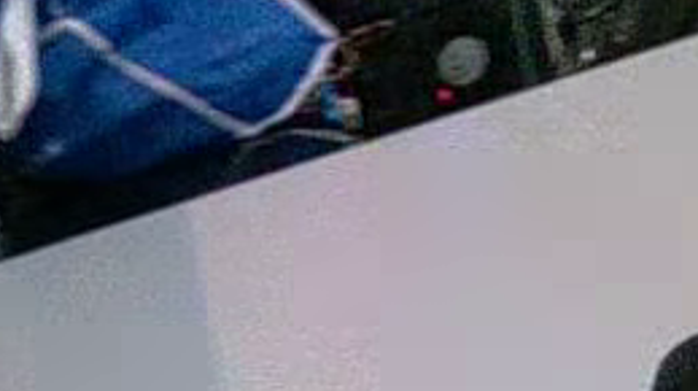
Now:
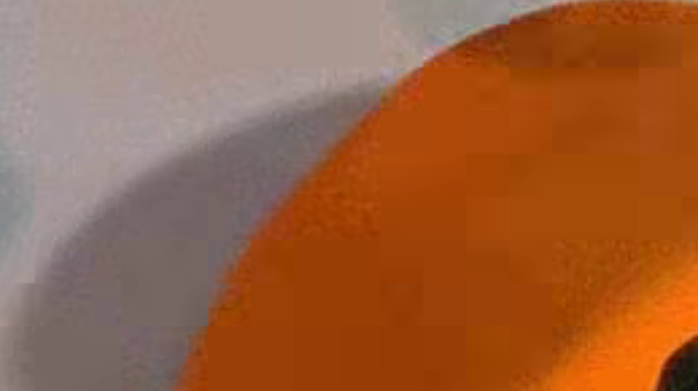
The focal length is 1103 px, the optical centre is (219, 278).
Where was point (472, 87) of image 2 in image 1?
out of view
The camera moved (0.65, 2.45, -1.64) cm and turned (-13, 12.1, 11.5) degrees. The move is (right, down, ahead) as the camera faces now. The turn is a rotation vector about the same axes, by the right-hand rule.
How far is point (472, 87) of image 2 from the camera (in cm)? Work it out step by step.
Same point in image 1: out of view, so can't triangulate
Depth: about 30.8 cm
